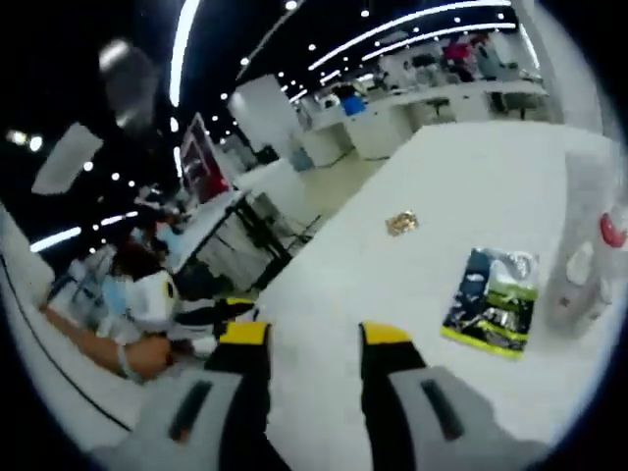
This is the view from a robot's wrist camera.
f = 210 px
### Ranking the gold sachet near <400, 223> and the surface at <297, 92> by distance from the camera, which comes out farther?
the surface at <297, 92>

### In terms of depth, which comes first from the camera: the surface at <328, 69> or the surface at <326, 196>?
the surface at <326, 196>

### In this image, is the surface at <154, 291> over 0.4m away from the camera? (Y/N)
N

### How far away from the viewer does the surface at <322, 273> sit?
0.40m

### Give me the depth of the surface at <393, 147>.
2.35m

